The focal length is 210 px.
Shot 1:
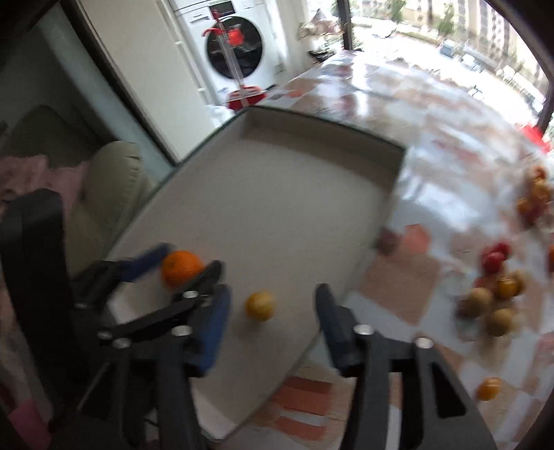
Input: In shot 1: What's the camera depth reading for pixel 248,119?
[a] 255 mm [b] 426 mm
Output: a
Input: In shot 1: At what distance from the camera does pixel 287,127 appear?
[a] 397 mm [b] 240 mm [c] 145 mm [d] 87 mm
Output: b
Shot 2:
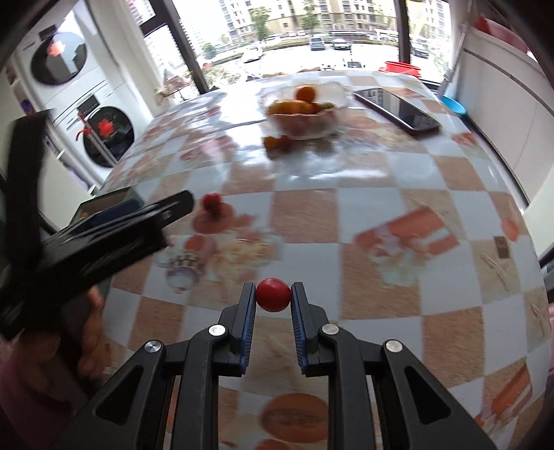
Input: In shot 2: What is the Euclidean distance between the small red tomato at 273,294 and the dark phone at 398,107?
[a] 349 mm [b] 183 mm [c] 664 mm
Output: a
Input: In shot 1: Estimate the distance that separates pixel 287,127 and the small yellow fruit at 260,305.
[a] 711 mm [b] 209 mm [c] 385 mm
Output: b
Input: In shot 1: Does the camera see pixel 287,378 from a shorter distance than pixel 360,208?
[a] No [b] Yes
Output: b
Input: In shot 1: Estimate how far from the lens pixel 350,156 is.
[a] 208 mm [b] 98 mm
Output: a
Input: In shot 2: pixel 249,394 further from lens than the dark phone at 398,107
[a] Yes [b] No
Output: b
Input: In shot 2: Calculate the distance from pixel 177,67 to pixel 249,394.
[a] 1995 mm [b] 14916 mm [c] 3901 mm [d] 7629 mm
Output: a
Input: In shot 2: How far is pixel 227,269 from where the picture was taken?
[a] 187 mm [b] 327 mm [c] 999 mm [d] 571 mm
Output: a
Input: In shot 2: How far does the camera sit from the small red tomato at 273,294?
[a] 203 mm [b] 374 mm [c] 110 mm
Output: c
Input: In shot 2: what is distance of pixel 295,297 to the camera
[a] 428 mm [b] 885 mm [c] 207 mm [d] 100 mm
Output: d
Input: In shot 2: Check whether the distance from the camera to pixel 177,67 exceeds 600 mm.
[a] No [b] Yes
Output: b
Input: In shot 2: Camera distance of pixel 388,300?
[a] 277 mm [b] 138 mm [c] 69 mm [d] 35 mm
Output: b
